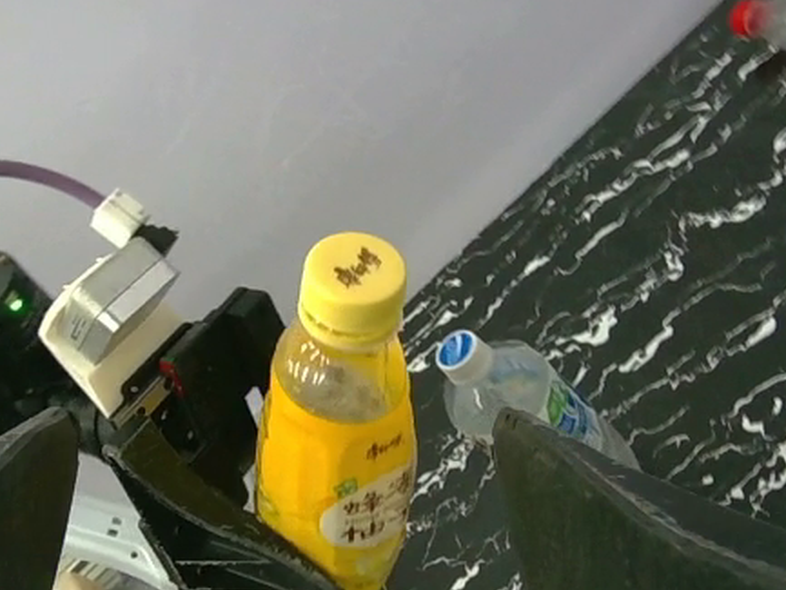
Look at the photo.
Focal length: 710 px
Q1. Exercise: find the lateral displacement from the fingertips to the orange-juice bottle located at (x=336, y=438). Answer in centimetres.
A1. The side offset from the fingertips to the orange-juice bottle located at (x=336, y=438) works out to 1.5 centimetres right.

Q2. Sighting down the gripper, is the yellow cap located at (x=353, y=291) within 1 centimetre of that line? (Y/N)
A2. N

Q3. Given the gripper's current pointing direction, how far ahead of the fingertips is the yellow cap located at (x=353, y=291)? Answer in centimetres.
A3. The yellow cap located at (x=353, y=291) lies ahead of the gripper tips, along the gripper axis, by 5.5 centimetres.

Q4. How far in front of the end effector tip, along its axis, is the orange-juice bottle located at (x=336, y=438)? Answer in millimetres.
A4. The remaining forward travel before the fingers are even with the orange-juice bottle located at (x=336, y=438) is 46 millimetres.

